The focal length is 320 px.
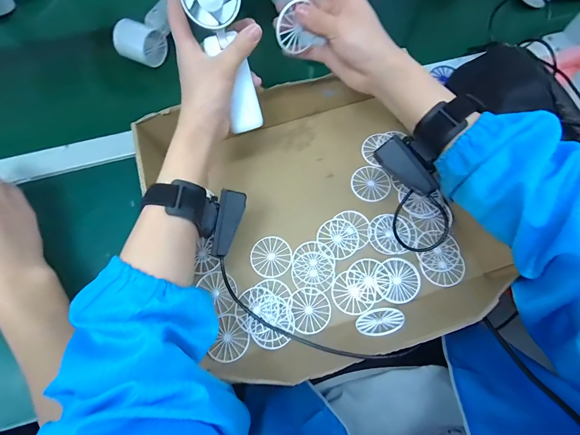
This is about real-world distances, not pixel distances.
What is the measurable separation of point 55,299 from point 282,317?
0.242 metres

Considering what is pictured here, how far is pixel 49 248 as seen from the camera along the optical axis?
383 millimetres

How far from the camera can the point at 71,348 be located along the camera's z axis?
231 mm

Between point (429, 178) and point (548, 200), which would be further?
point (429, 178)

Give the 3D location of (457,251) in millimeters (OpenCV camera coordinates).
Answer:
(200, 40, 378)

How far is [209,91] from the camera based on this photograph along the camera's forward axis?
0.306 metres

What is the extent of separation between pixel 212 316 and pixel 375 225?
0.224 m

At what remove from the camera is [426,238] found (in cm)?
38.4

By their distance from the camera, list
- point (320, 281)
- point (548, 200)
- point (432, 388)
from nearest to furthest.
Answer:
point (548, 200) → point (320, 281) → point (432, 388)

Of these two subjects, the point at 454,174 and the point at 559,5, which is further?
the point at 559,5

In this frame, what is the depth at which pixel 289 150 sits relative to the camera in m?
0.440

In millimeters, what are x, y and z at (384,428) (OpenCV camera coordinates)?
(118, 262, 393)

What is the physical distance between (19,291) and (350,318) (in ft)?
1.123

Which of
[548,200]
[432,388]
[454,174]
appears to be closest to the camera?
[548,200]

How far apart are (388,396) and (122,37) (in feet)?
2.090

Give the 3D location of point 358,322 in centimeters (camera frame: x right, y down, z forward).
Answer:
(7.6, 11.6, 34.9)

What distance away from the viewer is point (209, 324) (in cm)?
27.0

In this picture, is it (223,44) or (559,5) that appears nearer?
(223,44)

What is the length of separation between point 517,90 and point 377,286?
291mm

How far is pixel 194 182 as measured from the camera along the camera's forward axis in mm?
297

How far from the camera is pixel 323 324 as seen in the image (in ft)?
1.174

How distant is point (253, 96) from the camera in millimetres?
347

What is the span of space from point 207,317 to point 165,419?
8.1cm
